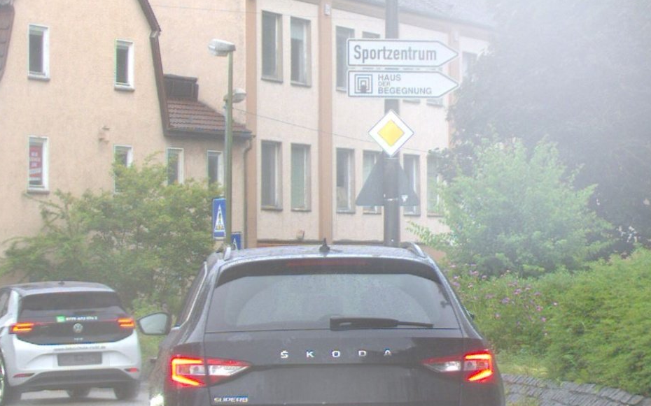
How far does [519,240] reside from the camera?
105 feet

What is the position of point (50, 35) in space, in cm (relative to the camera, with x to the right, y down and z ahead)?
(-666, -404, 5833)

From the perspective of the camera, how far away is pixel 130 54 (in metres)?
61.6

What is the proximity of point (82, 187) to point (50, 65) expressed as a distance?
9.97 ft

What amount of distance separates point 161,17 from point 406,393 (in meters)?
52.5

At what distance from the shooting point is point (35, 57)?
189 ft

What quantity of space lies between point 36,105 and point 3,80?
1219 millimetres

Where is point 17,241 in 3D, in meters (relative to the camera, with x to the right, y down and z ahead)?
(-7.31, 0.91, 57.10)

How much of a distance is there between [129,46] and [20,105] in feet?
17.0

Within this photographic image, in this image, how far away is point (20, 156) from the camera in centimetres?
5716

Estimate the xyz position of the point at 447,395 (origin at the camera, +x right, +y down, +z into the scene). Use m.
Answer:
(0.56, 0.88, 10.96)

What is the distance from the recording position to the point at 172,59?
63355mm

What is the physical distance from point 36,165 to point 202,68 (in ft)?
39.7

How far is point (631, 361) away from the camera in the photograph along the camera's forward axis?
1859cm

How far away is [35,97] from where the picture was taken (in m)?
57.8

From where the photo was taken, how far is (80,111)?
2342 inches

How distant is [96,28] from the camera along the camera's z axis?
197ft
